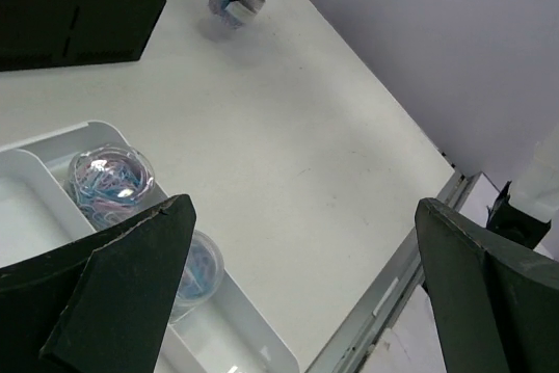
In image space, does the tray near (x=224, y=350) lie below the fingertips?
Yes.
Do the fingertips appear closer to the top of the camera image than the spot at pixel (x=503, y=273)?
Yes.
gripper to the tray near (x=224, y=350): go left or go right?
Looks like left.
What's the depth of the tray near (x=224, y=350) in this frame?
It's 33.3 cm away.
